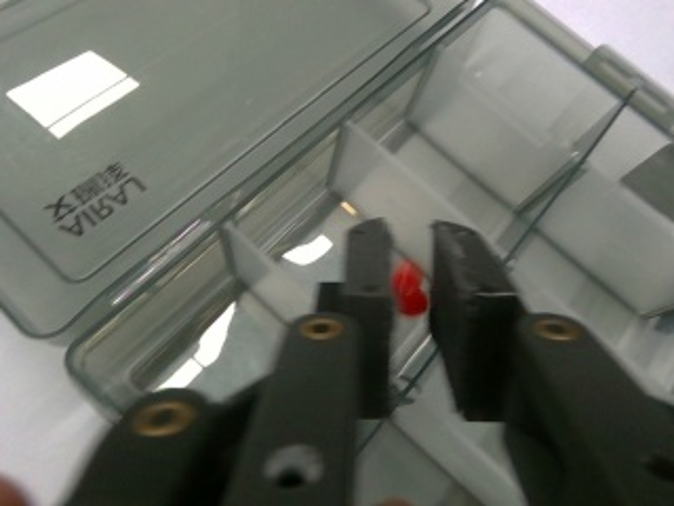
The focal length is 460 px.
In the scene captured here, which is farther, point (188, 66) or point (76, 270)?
point (188, 66)

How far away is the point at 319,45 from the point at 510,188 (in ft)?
0.34

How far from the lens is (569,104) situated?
187 millimetres

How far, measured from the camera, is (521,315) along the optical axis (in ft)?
0.25

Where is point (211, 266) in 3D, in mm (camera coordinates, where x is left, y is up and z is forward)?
(42, -5, 157)

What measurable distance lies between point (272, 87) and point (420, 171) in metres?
0.07

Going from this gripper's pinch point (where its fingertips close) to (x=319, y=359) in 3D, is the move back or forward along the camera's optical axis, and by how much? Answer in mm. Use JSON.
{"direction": "back", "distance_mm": 45}

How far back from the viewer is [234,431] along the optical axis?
0.06 meters

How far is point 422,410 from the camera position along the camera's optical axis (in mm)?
114

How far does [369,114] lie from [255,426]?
0.15 metres

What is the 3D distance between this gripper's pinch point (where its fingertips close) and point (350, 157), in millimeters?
52

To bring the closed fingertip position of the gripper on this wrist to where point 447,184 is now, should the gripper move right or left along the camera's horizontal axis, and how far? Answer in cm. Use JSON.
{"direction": "right", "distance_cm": 2.9}

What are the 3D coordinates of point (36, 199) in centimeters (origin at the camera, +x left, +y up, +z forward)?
(10.1, 1.8, 15.9)

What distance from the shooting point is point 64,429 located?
136mm

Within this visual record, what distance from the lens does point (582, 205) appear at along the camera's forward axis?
15.8 centimetres

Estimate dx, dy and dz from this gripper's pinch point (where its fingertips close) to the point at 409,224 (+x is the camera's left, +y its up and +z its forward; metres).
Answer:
(-0.009, 0.012, 0.043)

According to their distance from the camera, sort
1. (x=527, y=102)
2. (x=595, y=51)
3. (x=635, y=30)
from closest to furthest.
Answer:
(x=595, y=51), (x=527, y=102), (x=635, y=30)

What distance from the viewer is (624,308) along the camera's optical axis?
0.18 m

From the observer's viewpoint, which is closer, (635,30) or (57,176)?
(57,176)

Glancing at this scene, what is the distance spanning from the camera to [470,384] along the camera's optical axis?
0.08 meters

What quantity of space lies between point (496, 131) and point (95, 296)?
0.485 ft

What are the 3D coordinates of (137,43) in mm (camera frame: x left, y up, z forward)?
(80, 84, 188)

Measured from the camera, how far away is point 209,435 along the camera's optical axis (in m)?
0.06

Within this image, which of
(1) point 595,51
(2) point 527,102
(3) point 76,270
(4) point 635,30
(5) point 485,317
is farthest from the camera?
(4) point 635,30

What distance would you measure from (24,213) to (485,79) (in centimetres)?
19.3

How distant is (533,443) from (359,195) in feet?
0.37
